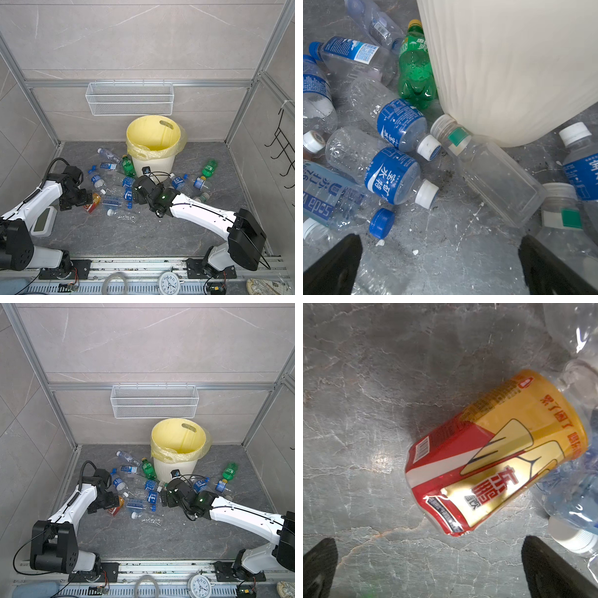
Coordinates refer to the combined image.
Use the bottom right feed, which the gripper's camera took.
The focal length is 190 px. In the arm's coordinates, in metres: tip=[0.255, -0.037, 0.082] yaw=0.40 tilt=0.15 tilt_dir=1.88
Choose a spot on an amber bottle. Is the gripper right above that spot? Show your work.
Amber bottle: pixel (499, 454)
Spot straight below the gripper: (428, 521)
Gap right in the picture ≈ 0.038 m
Gap up in the picture ≈ 0.038 m
Picture right, in the arm's axes = (cos(yaw), sin(yaw)) = (cos(0.40), sin(0.40)) = (0.921, 0.389)
Picture up, in the arm's axes = (-sin(yaw), cos(yaw)) = (-0.389, 0.921)
Move = gap right × picture right + gap up × picture up = 0.038 × (0.921, 0.389) + 0.038 × (-0.389, 0.921) = (0.020, 0.050) m
Goal = tip + move = (0.255, -0.037) + (0.020, 0.050) = (0.275, 0.013) m
Length of the move = √(0.020² + 0.050²) = 0.054 m
Lined up (within 0.02 m)? 0.054 ≥ 0.02, so no
